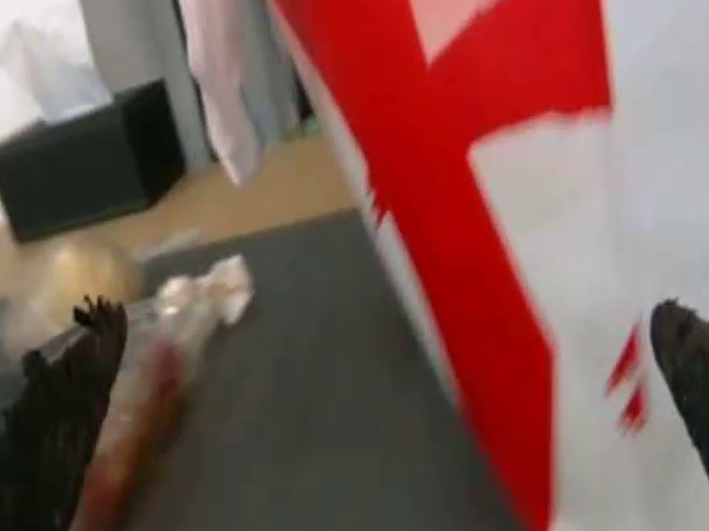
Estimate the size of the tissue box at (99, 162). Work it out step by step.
Actual size: about 22.7 cm
Edges: (0, 198), (177, 135)
Size in pixels = sqrt((177 - 0)^2 + (198 - 135)^2) = 188 px
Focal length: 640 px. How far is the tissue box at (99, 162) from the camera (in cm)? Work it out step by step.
Depth = focal length * actual size / size in pixels = 640 * 22.7 / 188 = 77.3 cm
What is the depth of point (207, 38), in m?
0.213
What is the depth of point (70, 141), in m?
0.759
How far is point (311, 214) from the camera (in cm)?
61.0
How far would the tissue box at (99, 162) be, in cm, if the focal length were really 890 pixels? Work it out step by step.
Depth = focal length * actual size / size in pixels = 890 * 22.7 / 188 = 107.5 cm
